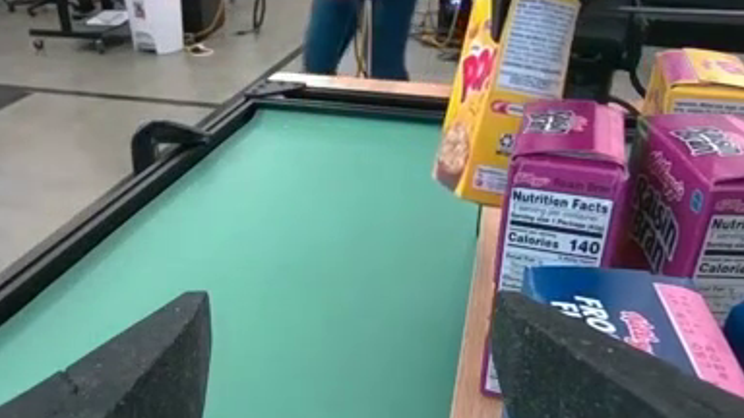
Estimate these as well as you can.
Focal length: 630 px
Give the two-axis move, ignoring depth, that centers the gripper on the blue boxes near [659, 337]. (Unit: centimeters) Tell me briefly.
Just 7.3 centimeters to the right and 2.1 centimeters down.
Forward distance along the gripper's axis, fingertips to the blue boxes near [659, 337] (centimeters)? Tell me briefly.
The blue boxes near [659, 337]: 2.7 centimeters.
